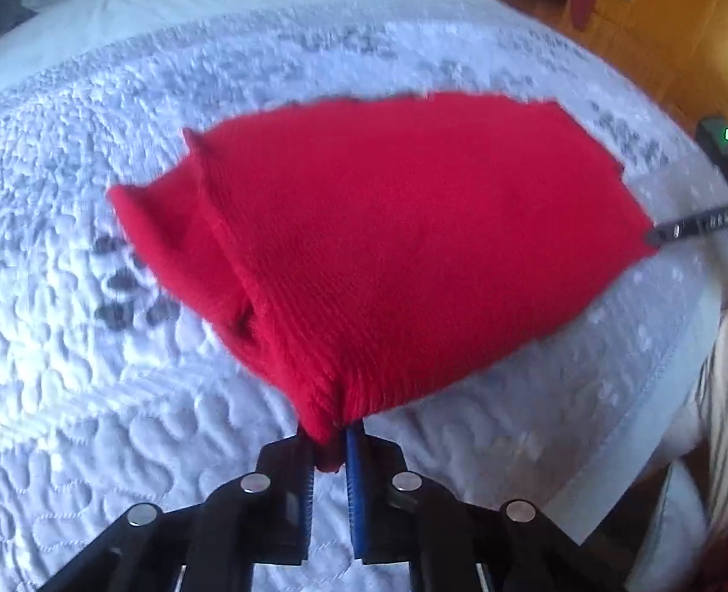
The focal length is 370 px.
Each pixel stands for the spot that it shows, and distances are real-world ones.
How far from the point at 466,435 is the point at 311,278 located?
0.114 metres

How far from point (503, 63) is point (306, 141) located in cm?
44.8

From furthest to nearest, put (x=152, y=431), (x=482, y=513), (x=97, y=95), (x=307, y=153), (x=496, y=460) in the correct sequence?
1. (x=97, y=95)
2. (x=307, y=153)
3. (x=496, y=460)
4. (x=152, y=431)
5. (x=482, y=513)

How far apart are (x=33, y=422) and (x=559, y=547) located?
22.2 cm

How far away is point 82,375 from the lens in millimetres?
147

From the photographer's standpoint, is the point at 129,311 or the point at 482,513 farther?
the point at 129,311

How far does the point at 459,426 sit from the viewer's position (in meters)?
0.178

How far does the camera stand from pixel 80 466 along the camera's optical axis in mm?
122

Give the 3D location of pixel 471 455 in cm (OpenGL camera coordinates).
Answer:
(5.7, -8.0, -17.1)

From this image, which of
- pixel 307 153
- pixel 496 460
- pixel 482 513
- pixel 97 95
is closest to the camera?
pixel 482 513

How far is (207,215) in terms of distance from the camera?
8.02 inches

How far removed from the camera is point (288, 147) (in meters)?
0.263

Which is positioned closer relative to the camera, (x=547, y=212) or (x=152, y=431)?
(x=152, y=431)

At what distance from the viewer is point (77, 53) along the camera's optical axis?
39.6 centimetres

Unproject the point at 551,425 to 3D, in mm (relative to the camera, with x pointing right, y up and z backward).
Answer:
(114, -75, -190)

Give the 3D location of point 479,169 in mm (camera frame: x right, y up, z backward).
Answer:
(95, 103, -278)

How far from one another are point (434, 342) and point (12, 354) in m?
0.240

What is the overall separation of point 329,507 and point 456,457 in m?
0.068

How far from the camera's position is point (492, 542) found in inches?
2.48

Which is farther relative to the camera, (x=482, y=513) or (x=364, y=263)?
(x=364, y=263)

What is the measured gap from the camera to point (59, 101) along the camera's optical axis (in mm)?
304

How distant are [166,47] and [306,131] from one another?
0.373 metres

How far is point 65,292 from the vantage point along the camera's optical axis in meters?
0.171
